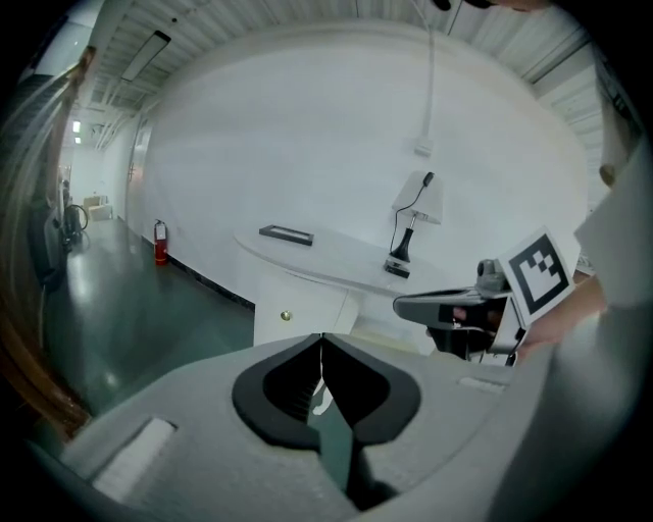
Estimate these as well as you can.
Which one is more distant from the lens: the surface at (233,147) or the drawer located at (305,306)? the surface at (233,147)
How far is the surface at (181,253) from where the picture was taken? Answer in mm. approx. 1205 mm
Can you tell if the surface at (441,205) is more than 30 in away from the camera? nope
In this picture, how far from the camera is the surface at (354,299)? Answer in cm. approx. 41.6 cm
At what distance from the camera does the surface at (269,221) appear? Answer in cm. approx. 91.2 cm
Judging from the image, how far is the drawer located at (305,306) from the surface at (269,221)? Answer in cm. approx. 70.2 cm
